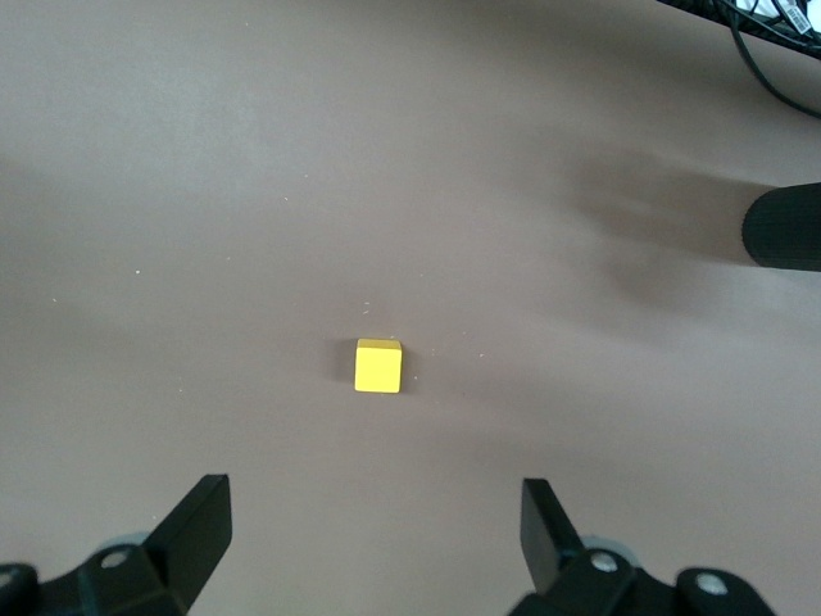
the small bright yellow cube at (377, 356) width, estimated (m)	0.049
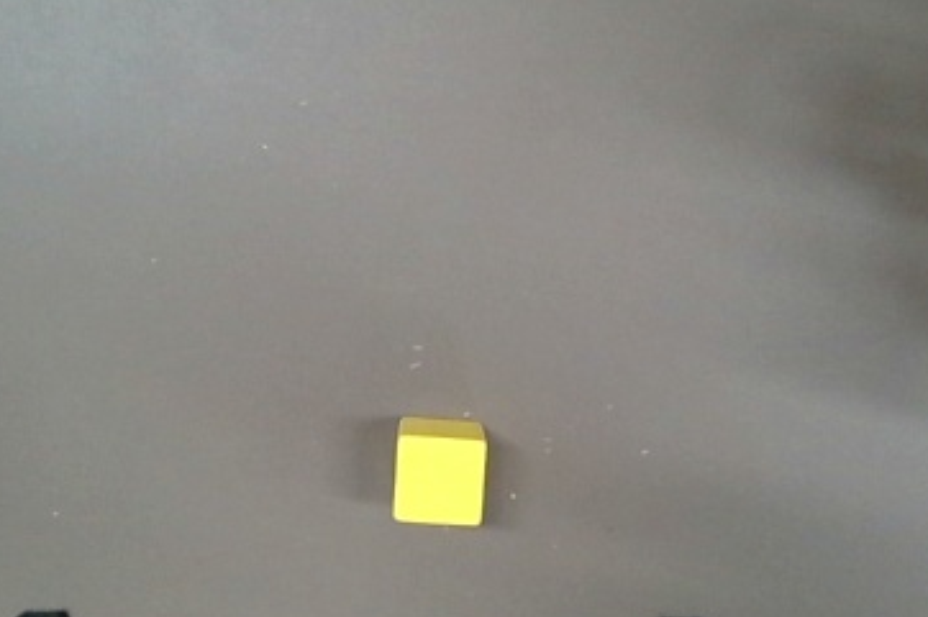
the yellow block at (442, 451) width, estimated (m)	0.049
